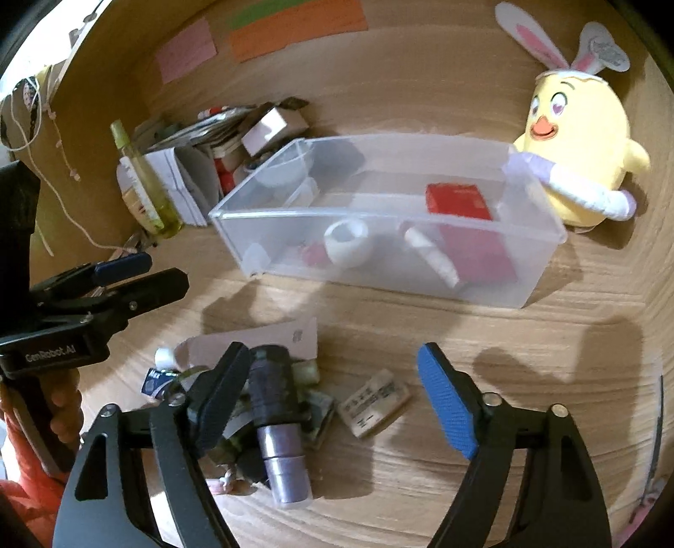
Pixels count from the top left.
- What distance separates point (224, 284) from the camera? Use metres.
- It's about 0.251 m away.
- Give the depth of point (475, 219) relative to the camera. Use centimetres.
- Close to 12.6 cm.
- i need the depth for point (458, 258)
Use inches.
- The depth is 5.9 in.
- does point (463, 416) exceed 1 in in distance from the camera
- Yep
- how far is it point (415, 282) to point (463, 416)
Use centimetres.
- Best guess: 12.4 cm.
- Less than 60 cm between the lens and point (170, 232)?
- Yep
